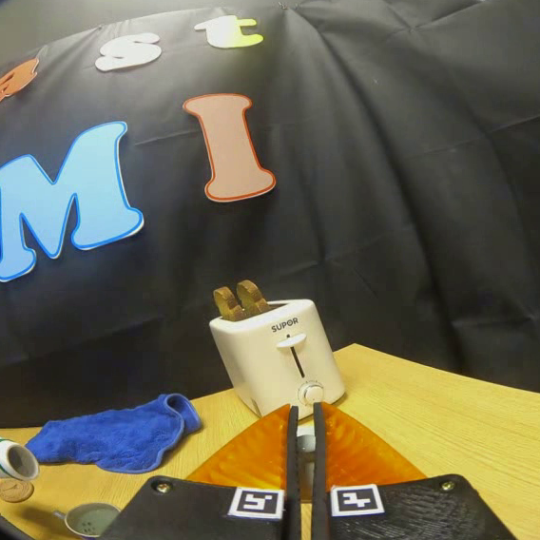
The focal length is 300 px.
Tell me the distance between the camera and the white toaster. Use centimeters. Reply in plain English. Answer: It's 35.2 centimeters away.
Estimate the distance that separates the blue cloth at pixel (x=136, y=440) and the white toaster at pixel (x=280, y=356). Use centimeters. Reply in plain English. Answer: Roughly 27.4 centimeters in a straight line.
